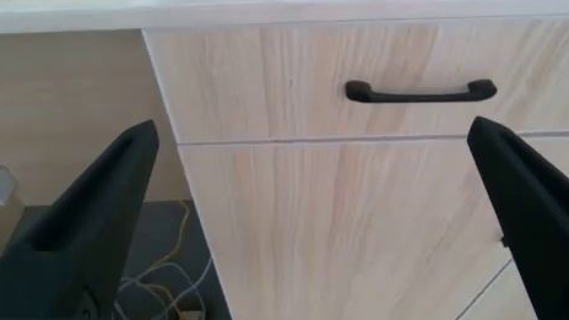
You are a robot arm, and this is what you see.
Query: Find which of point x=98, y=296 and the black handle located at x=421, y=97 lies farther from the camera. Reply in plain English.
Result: The black handle located at x=421, y=97 is more distant.
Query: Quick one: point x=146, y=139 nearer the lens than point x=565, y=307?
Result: no
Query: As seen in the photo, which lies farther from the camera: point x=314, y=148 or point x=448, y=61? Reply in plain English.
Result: My answer is point x=314, y=148.
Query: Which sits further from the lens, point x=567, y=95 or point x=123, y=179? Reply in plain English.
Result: I think point x=567, y=95.
